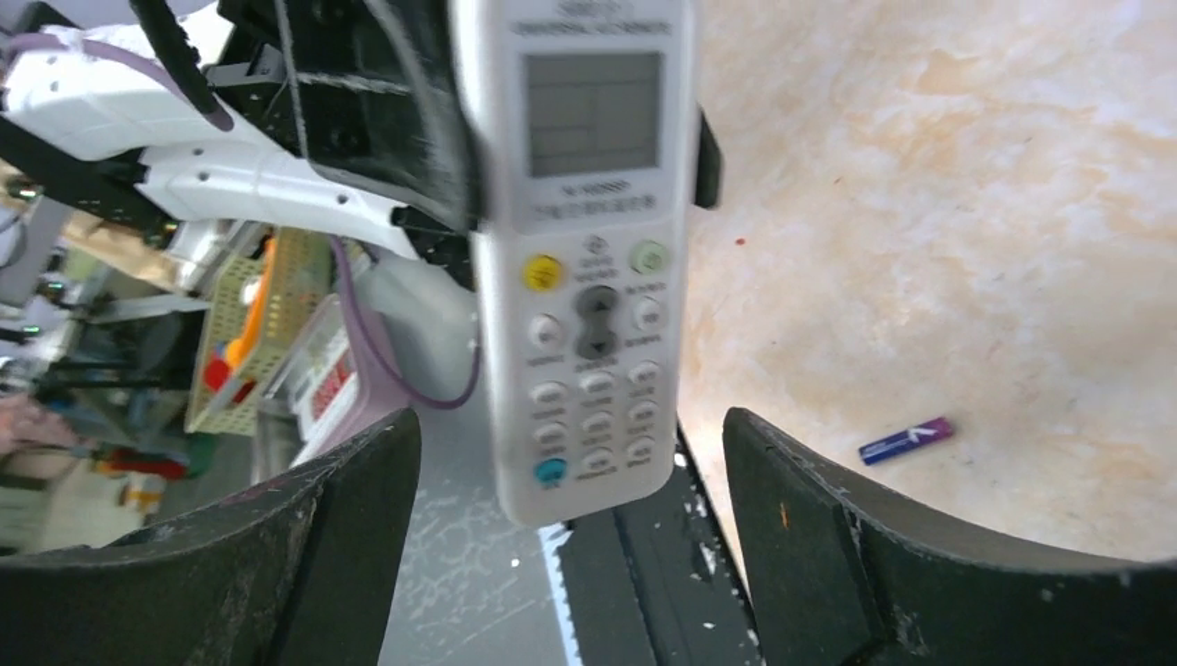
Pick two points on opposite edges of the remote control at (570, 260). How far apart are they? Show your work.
True size ≈ 4.8 cm
Edge pixels: (475, 263), (686, 258)
Size in pixels = sqrt((686 - 475)^2 + (263 - 258)^2) = 211 px
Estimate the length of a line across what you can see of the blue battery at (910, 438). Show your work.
True size ≈ 4.4 cm
Edge pixels: (860, 457), (950, 424)
Size in pixels = sqrt((950 - 860)^2 + (457 - 424)^2) = 96 px
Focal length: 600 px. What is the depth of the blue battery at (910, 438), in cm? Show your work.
Distance = focal length * true size / size in pixels = 600 * 4.4 / 96 = 27.5 cm
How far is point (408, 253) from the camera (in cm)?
43.3
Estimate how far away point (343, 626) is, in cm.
9.8
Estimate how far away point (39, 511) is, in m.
3.707
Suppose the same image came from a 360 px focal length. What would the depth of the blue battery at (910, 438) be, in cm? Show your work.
Distance = focal length * true size / size in pixels = 360 * 4.4 / 96 = 16.5 cm
